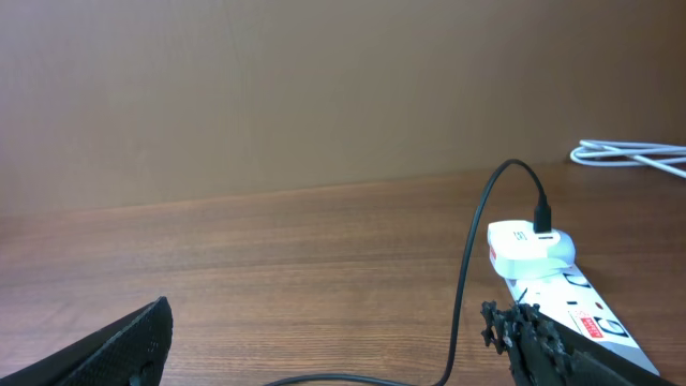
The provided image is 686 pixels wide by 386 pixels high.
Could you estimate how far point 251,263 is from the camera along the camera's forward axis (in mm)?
455

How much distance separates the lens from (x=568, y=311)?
27.9 centimetres

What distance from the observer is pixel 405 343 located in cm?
30.7

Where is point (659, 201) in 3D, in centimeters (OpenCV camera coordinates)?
(41.3, 1.1, 44.5)

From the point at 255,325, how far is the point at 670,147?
0.66 metres

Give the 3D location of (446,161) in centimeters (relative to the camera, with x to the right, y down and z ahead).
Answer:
(18.7, -5.4, 60.9)

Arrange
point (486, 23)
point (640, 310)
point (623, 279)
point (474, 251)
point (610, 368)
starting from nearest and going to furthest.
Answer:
1. point (610, 368)
2. point (640, 310)
3. point (623, 279)
4. point (474, 251)
5. point (486, 23)

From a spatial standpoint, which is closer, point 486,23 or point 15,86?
point 486,23

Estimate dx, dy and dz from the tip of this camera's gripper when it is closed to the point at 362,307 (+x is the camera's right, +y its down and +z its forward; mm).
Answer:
(24, 83, 261)

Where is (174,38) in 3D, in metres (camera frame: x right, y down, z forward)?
(-0.266, -0.248, 0.555)

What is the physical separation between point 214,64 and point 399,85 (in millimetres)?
303

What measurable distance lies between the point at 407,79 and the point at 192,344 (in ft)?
1.53

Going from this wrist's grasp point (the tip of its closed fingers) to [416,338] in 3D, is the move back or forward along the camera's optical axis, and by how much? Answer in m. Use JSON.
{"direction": "forward", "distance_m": 0.217}

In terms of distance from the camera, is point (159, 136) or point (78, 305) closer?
point (78, 305)

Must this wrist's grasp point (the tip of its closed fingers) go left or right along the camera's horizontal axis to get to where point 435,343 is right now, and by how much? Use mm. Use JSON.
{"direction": "right", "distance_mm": 84}

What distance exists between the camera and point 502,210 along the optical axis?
48.1 centimetres

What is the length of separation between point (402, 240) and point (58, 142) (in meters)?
0.67

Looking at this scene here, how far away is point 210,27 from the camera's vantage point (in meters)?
0.54

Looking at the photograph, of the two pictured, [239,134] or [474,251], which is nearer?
[474,251]

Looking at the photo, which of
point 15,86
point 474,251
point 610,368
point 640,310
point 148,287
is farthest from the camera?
point 15,86

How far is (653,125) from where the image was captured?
553mm

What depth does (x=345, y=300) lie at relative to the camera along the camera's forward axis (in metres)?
0.37

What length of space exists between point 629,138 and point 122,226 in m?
0.88

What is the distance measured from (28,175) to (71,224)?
0.15 m

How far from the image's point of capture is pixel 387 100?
0.57m

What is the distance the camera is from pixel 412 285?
0.37 meters

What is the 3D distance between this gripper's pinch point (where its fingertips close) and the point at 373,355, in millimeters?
235
